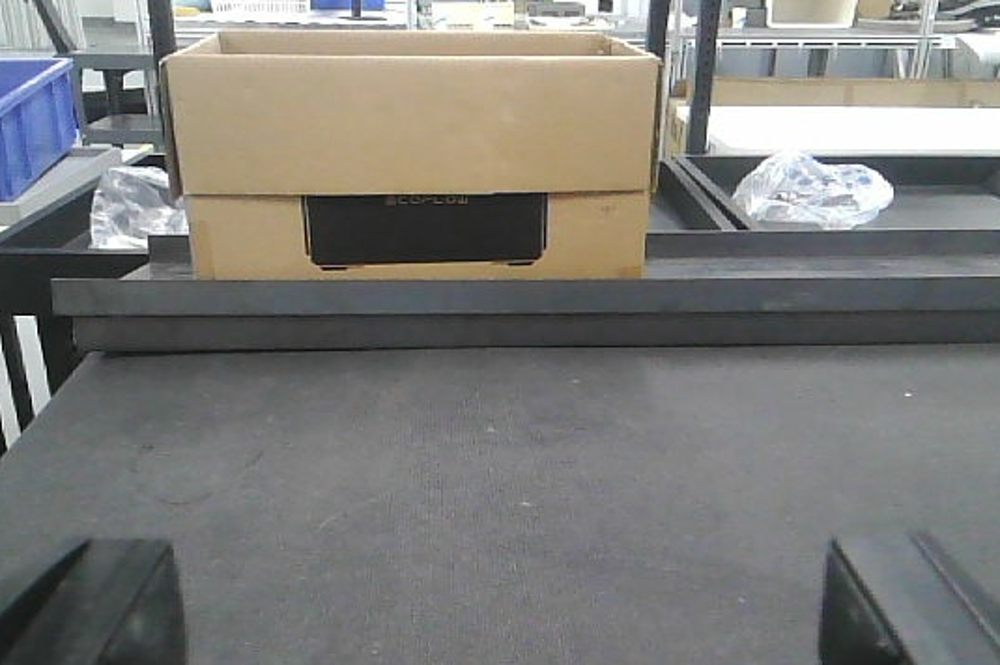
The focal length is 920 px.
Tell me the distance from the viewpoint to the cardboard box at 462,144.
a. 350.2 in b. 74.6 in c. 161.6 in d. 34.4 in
d.

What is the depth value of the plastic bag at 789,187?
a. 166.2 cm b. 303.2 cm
a.

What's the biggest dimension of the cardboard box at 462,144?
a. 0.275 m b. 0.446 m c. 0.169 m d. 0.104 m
b.

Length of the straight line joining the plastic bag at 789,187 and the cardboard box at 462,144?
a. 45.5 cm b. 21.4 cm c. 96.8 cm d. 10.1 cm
c.

